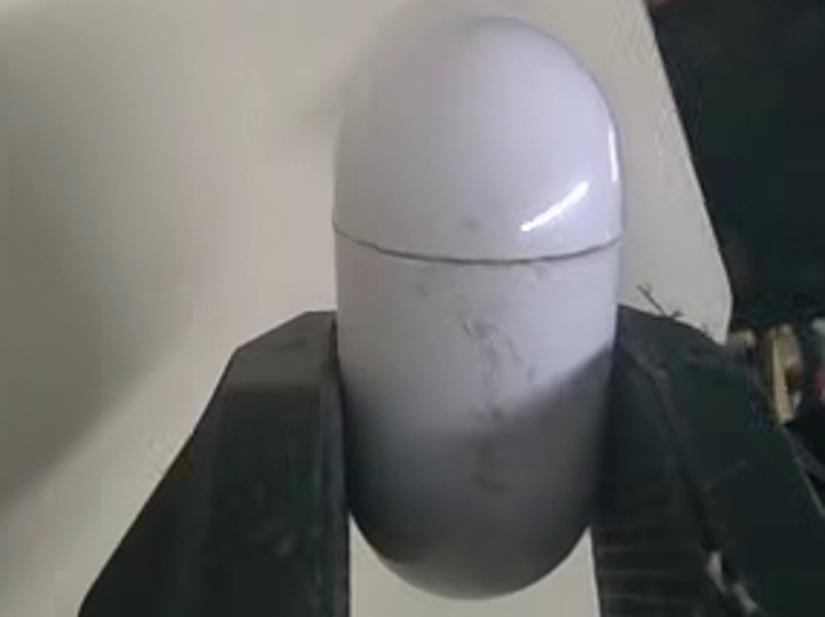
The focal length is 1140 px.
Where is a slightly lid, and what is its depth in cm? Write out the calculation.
Position in the image: (477, 134)
Edges: (338, 138), (615, 138)
Span in pixels = 615 − 338 = 277 px
Actual span ≈ 2.0 cm
Distance = focal length × actual span ÷ span in pixels = 1140 × 2.0 ÷ 277 = 8.2 cm
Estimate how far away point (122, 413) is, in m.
0.131
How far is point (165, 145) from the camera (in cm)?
15.2
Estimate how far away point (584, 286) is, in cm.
7.6
